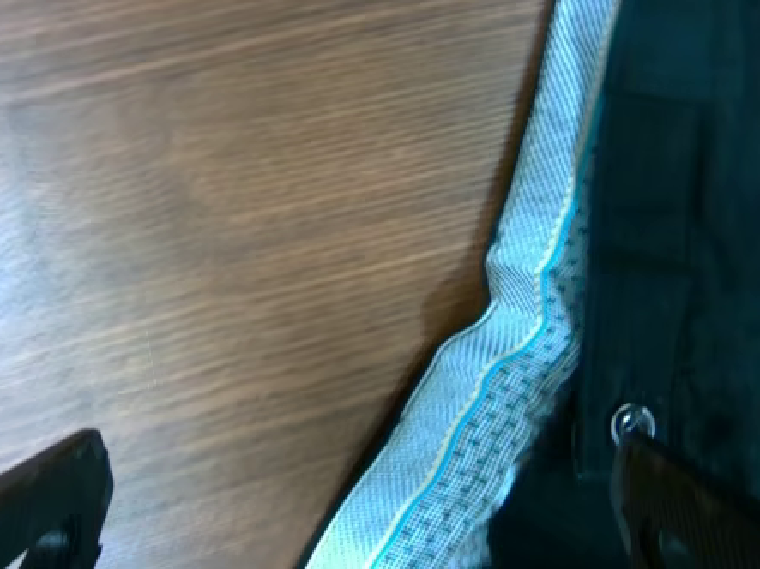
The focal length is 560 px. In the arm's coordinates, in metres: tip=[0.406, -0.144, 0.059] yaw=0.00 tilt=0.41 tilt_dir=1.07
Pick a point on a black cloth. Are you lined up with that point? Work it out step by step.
Black cloth: at (748, 338)
Where the gripper would land: (312, 349)
Gap right in the image ≈ 0.149 m
Gap up in the image ≈ 0.000 m
Image right, in the arm's axes = (cos(yaw), sin(yaw)) = (cos(0.00), sin(0.00)) = (1.000, 0.000)
Image up, in the arm's axes = (-sin(yaw), cos(yaw)) = (0.000, 1.000)
Move = gap right × image right + gap up × image up = 0.149 × (1.000, 0.000) + 0.000 × (0.000, 1.000) = (0.149, 0.000) m
New position = tip + move = (0.406, -0.144) + (0.149, 0.000) = (0.555, -0.144) m
Length of the move = √(0.149² + 0.000²) = 0.149 m
Lined up (within 0.02 m)? 0.149 ≥ 0.02, so no
